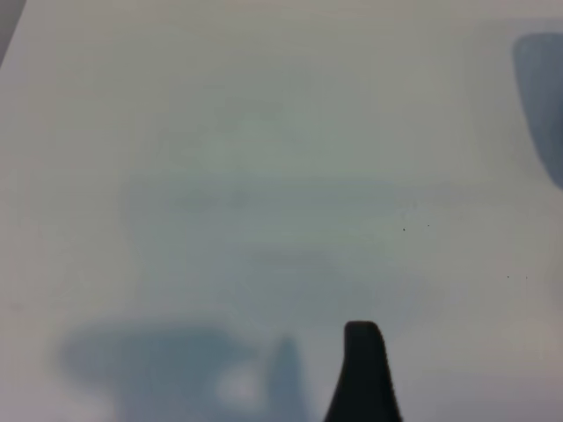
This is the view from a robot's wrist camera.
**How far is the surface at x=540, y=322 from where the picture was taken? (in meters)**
0.320 metres

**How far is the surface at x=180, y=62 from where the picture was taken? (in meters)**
0.415 metres

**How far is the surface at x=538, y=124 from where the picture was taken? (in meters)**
0.403 metres

